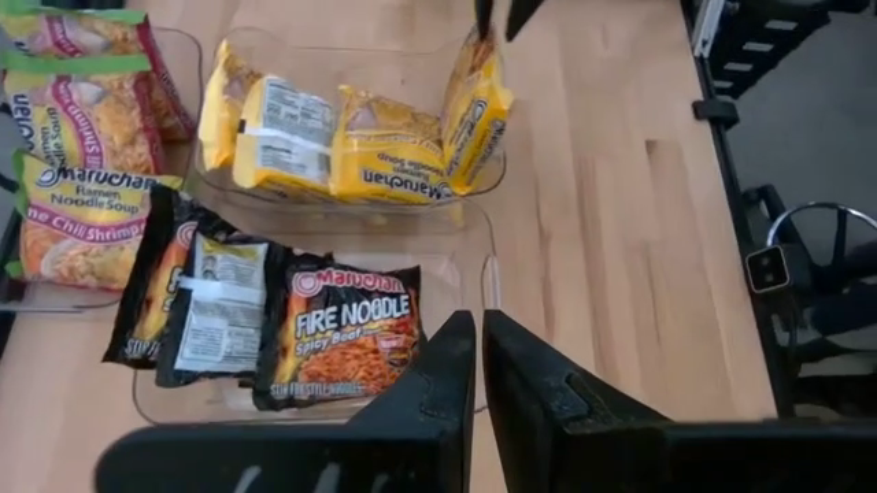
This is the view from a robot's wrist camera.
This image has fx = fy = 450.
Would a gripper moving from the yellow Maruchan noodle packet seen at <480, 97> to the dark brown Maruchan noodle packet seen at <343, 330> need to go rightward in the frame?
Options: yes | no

no

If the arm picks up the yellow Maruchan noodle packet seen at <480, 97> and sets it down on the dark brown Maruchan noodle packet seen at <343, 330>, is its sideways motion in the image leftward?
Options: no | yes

yes

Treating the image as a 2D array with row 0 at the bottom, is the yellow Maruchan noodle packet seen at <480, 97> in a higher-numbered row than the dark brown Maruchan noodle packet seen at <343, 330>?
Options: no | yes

yes

